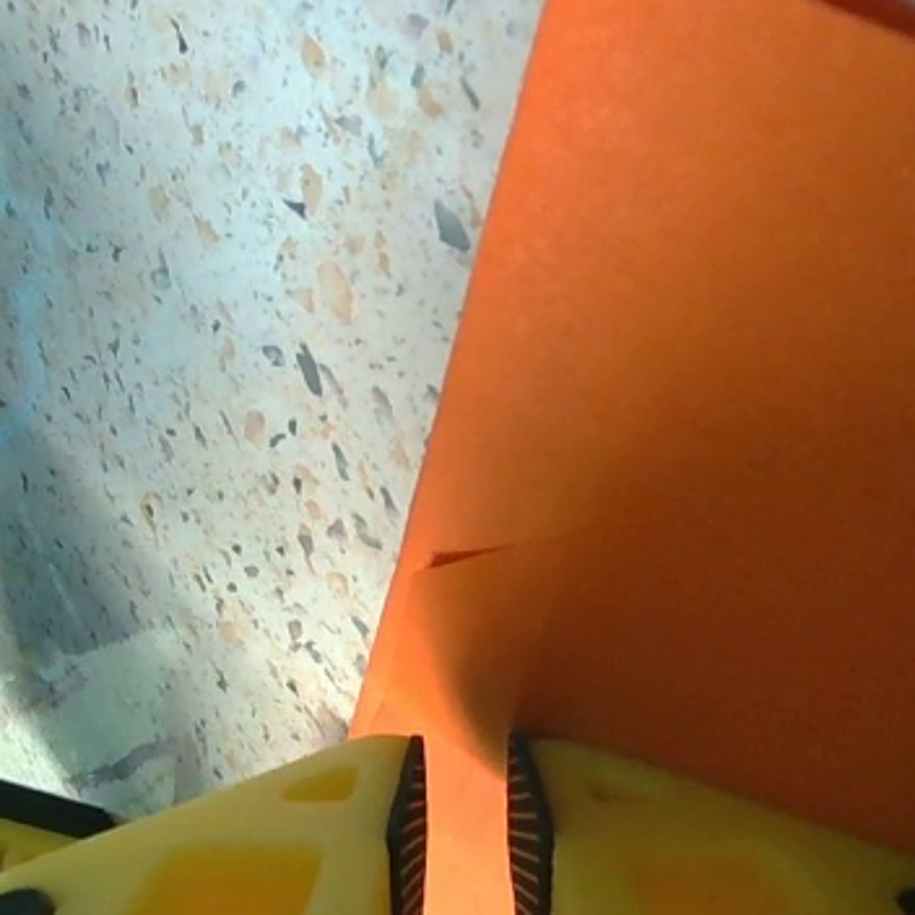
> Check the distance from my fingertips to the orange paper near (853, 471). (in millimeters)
About 52 millimeters.
